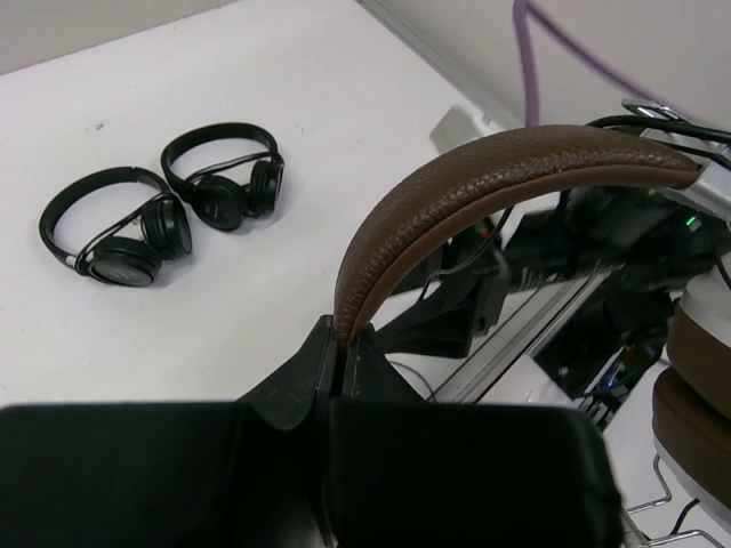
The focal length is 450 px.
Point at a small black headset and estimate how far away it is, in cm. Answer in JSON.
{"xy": [115, 259], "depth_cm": 45.6}
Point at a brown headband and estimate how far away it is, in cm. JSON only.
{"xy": [508, 168], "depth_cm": 10.5}
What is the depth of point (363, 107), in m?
0.71
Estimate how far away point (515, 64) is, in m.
0.78
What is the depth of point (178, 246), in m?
0.49
